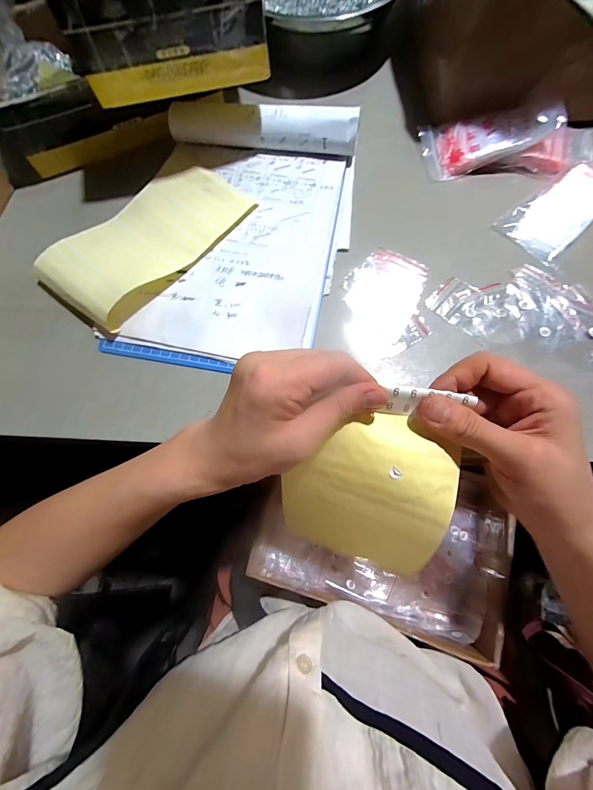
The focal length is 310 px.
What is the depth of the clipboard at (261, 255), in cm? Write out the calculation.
Edges: (227, 103), (227, 372)
Actual size: about 28.2 cm
Size in the image = 372 - 103 = 269 px
Depth = focal length * actual size / size in the image = 310 * 28.2 / 269 = 32.5 cm
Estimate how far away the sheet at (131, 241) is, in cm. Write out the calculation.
Edges: (66, 303), (215, 173)
Actual size: about 21.1 cm
Size in the image = sqrt((215 - 66)^2 + (303 - 173)^2) = 198 px
Depth = focal length * actual size / size in the image = 310 * 21.1 / 198 = 33.0 cm
